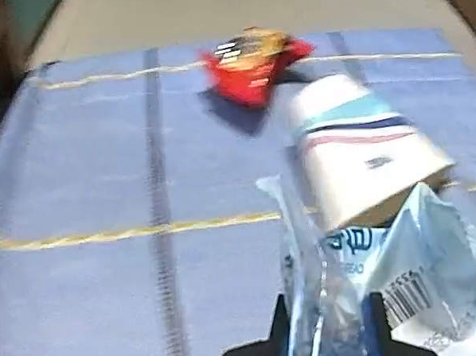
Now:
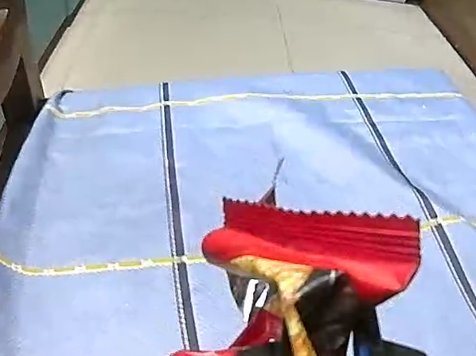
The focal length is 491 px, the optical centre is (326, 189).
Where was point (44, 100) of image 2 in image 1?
[29, 72]
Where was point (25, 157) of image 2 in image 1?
[9, 130]
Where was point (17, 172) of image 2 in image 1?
[0, 144]
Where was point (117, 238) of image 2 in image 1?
[101, 208]
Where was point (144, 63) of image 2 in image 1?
[141, 31]
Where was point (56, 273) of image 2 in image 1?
[40, 246]
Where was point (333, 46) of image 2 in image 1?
[333, 10]
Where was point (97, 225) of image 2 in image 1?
[81, 195]
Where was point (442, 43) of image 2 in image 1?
[443, 6]
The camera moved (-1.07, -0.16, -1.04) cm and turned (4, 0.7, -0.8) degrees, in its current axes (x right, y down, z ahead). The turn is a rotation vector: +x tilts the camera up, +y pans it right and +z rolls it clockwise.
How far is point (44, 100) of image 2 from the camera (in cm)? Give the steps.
In image 1: (29, 72)
Lens distortion: too large to triangulate
Depth ≈ 35.1 cm
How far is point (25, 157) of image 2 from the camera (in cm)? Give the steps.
In image 1: (9, 130)
Lens distortion: too large to triangulate
Depth ≈ 29.7 cm
